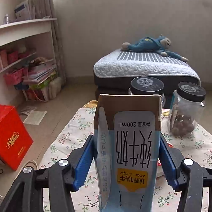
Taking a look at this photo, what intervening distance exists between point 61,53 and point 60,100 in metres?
0.493

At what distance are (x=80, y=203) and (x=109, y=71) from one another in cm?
58.4

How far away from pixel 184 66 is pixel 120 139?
2.185ft

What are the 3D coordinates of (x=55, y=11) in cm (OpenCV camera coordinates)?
(-52.3, -87.6, 92.2)

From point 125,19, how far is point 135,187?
1195mm

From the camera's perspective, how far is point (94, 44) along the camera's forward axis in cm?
113.5

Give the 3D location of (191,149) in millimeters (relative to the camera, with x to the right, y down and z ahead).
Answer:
(258, 138, 316)

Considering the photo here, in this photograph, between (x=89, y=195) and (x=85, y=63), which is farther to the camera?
(x=85, y=63)

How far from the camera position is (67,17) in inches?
40.00

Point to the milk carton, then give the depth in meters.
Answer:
[128,155], 0.092 meters

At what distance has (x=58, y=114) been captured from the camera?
3.216ft

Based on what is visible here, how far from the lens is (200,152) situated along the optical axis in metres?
0.300

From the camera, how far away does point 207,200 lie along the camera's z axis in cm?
17.4

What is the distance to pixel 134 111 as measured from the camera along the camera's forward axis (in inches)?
3.78

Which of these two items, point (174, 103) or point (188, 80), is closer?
point (174, 103)

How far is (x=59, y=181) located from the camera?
62mm

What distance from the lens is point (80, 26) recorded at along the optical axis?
1.052 m

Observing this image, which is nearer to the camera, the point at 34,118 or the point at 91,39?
the point at 34,118
